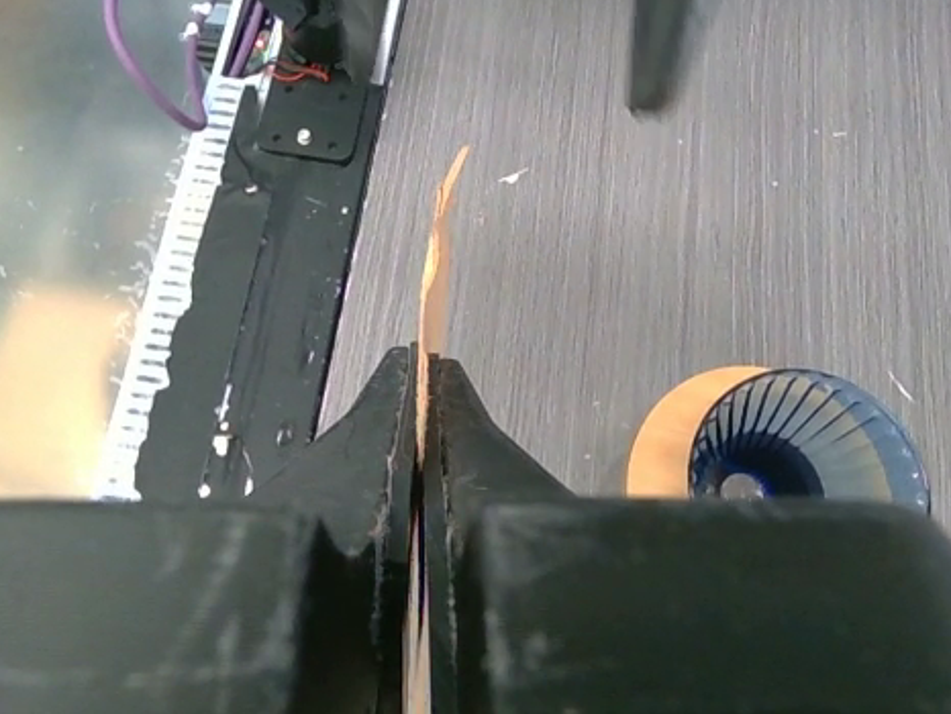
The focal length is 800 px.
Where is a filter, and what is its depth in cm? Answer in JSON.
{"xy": [792, 431], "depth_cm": 35.7}
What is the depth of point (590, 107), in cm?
58.8
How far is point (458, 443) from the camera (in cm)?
9.9
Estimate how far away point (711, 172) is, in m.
0.572
